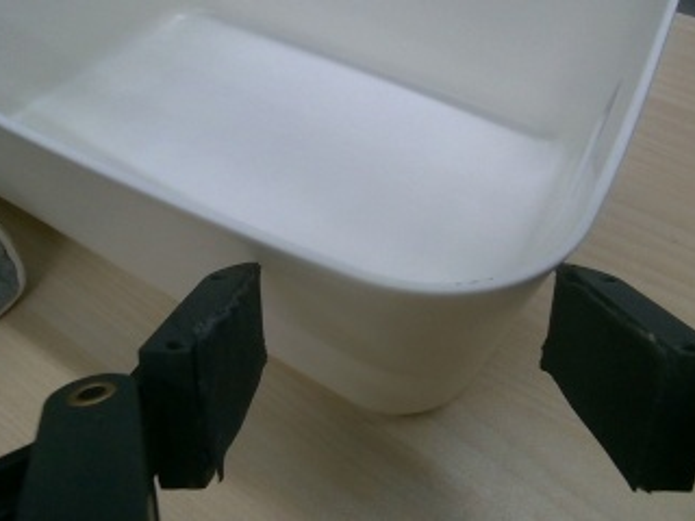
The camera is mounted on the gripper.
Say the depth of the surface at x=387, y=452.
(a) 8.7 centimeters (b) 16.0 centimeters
b

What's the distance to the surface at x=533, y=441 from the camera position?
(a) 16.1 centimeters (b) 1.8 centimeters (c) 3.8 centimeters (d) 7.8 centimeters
a

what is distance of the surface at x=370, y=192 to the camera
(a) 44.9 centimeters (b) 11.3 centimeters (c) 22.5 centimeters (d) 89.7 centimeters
c

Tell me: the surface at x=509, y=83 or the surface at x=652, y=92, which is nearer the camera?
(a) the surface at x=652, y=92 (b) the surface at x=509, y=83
b

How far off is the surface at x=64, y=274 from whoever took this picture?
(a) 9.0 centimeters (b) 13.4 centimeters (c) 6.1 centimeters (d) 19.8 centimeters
d

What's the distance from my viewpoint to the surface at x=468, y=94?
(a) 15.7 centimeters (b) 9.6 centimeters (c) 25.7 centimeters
c

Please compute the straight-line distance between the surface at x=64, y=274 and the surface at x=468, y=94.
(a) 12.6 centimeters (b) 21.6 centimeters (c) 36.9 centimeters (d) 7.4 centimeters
b

